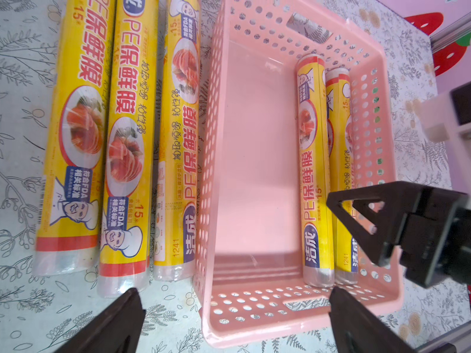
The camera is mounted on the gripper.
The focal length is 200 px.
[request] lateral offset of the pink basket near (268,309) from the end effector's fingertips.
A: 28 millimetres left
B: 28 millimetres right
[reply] B
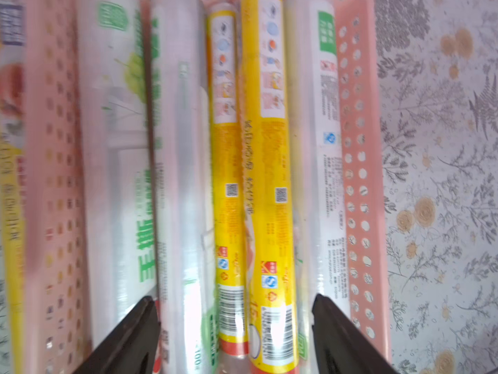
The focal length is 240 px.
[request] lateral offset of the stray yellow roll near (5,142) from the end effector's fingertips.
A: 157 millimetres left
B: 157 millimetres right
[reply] A
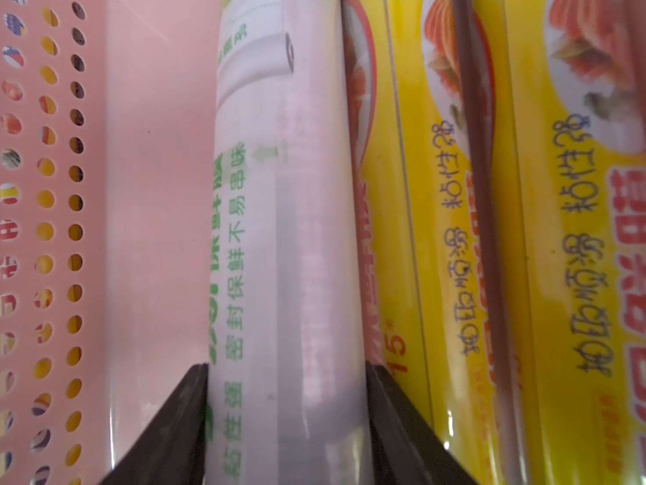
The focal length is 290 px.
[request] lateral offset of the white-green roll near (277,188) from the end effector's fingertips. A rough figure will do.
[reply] 2 millimetres left
